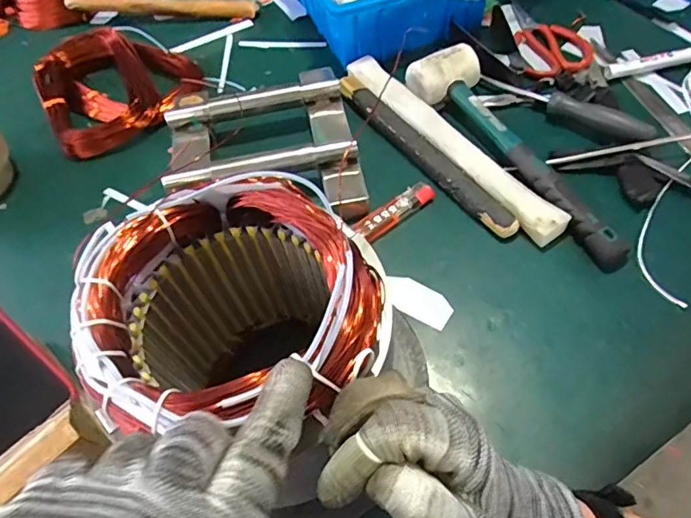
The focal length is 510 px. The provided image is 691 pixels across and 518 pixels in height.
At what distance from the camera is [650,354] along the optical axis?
0.375m

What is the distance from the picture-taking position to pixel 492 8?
0.594 m

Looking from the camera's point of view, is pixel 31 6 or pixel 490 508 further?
pixel 31 6

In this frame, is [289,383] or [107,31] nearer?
[289,383]

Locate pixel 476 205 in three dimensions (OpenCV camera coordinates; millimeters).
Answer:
(118, -48, 450)

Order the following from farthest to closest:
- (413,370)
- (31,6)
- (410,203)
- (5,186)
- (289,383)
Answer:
1. (31,6)
2. (5,186)
3. (410,203)
4. (413,370)
5. (289,383)

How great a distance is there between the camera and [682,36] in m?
0.549

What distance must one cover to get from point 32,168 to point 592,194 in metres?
0.572

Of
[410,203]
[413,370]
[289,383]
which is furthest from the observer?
[410,203]

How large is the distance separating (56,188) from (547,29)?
0.569 metres

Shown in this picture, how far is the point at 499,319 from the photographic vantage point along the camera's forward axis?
405 mm

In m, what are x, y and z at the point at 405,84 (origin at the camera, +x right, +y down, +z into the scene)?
(0.065, -0.186, 0.538)

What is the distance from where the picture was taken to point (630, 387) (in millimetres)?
363

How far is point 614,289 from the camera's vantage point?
40.3 cm

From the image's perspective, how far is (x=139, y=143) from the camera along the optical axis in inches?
22.51

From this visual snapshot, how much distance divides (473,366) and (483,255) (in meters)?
0.102

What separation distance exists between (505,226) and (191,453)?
1.110 ft

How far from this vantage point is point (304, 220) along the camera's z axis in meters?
0.256

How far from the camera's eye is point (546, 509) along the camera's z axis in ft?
0.823

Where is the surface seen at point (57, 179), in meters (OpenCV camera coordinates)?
(-0.300, -0.083, 0.552)

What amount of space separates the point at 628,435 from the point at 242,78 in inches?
20.77

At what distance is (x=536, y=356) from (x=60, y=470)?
1.053 ft

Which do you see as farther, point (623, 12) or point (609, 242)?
point (623, 12)
